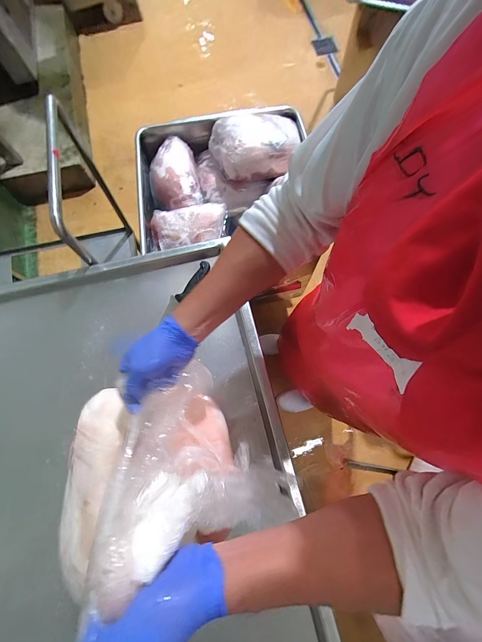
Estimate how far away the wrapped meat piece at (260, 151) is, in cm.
104.6
